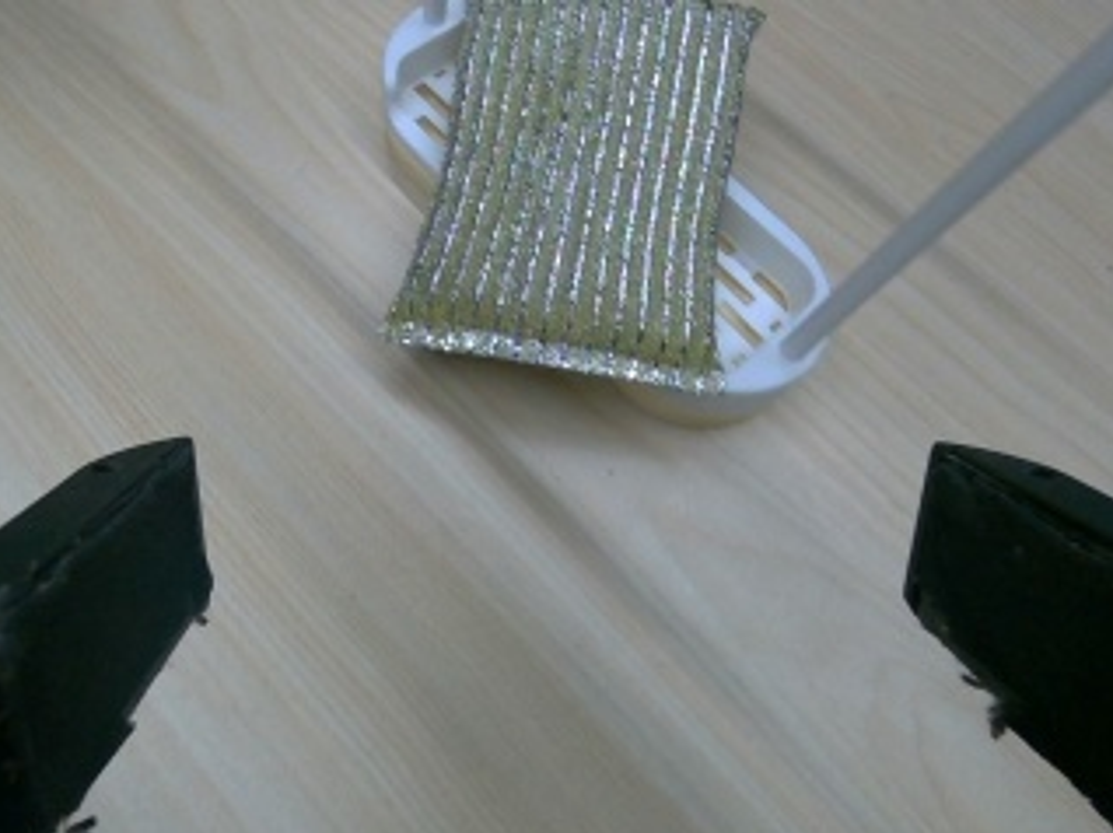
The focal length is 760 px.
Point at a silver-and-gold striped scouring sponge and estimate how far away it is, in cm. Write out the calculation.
Pixel: (561, 271)
Opposite edges: (449, 154), (719, 198)
Size in pixels = √((719 - 449)² + (198 - 154)²) = 274 px
Physical size ≈ 7.7 cm
Distance from the camera = focal length × physical size / size in pixels = 760 × 7.7 / 274 = 21.4 cm
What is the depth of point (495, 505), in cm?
21.8
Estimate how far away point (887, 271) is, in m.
0.167
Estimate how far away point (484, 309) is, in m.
0.204
